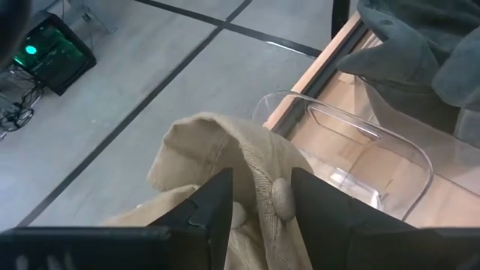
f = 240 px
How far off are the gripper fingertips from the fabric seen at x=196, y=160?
Around 2.8 inches to the fabric seen at x=196, y=160.

